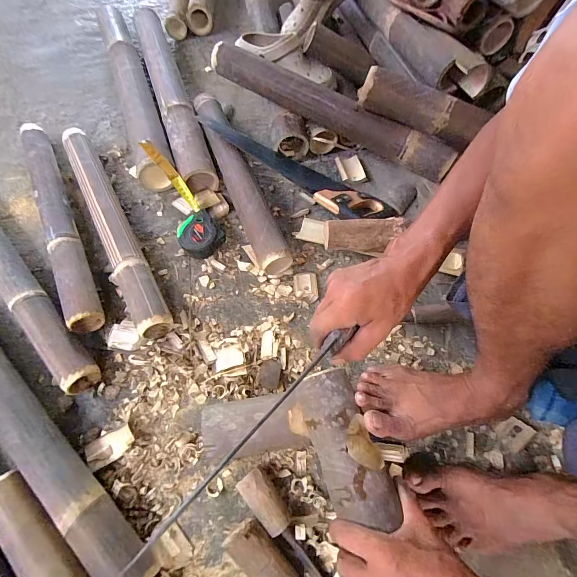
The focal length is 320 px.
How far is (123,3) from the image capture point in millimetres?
1026

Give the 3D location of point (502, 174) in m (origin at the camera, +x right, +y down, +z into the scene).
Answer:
(0.122, -0.065, 0.184)

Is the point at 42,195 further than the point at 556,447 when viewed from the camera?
Yes

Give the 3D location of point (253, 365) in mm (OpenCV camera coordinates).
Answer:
(-58, 125, 528)

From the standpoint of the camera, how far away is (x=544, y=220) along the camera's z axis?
18.9 cm

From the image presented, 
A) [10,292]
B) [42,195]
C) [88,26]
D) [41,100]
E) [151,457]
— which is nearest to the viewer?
[151,457]

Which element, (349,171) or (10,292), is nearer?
(10,292)

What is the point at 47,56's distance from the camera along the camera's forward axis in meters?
0.901

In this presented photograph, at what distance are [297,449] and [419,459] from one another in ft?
0.591

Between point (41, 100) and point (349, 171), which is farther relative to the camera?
point (41, 100)

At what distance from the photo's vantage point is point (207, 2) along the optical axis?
3.092 ft

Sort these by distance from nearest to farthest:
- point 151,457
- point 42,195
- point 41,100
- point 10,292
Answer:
point 151,457 < point 10,292 < point 42,195 < point 41,100

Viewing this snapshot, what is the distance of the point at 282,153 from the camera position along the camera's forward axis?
0.740 metres

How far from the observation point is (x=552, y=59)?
0.492 feet

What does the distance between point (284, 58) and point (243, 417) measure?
69.3cm

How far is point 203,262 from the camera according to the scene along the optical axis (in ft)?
2.060

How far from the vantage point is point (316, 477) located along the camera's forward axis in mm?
470

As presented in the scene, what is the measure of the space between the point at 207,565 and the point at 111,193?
0.665 meters

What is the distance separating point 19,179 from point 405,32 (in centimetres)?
86.8

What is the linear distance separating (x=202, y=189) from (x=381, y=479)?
0.613 m

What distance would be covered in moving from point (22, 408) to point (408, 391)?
1.771 feet

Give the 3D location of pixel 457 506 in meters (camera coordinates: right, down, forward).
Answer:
(0.226, 0.292, 0.433)

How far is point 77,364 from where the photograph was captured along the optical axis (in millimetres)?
491
